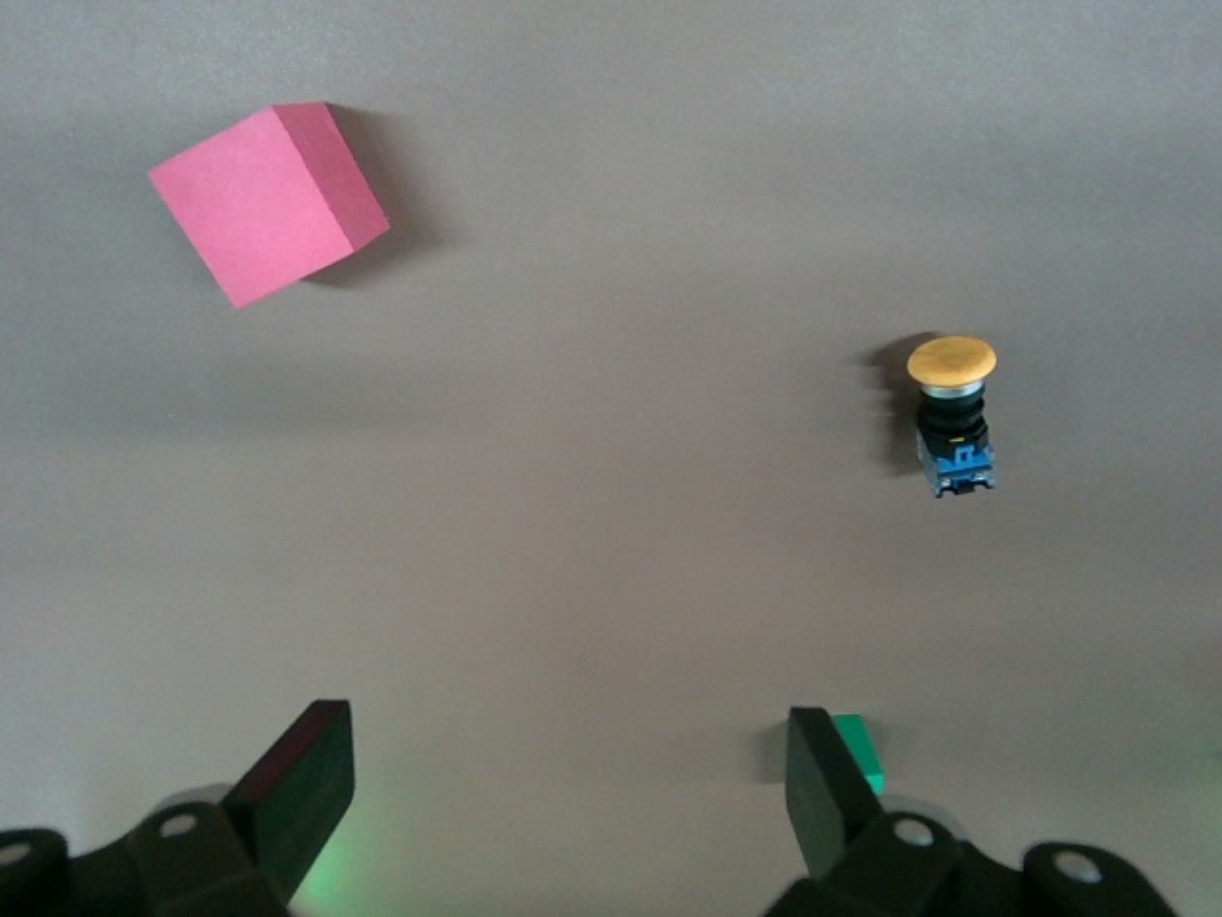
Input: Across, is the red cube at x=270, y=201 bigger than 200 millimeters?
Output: no
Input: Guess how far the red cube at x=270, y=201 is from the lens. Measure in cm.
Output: 28.7 centimeters
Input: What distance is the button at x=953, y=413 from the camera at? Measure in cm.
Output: 35.7 centimeters
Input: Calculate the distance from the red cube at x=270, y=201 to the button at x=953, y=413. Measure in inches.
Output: 12.5 inches
